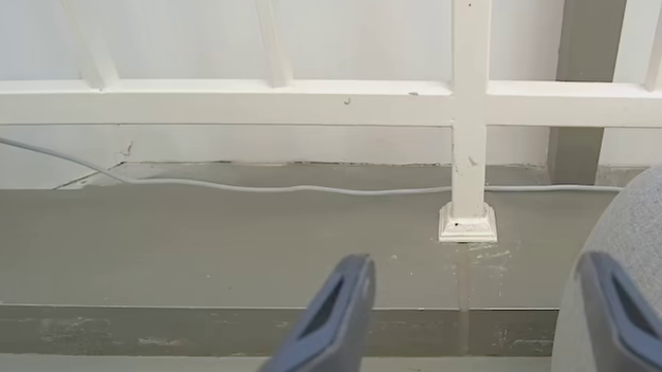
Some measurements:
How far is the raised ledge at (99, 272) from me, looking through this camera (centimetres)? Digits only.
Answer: 66.2
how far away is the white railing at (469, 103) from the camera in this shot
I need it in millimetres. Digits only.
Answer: 552
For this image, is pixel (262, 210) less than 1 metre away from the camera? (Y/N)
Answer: Y.
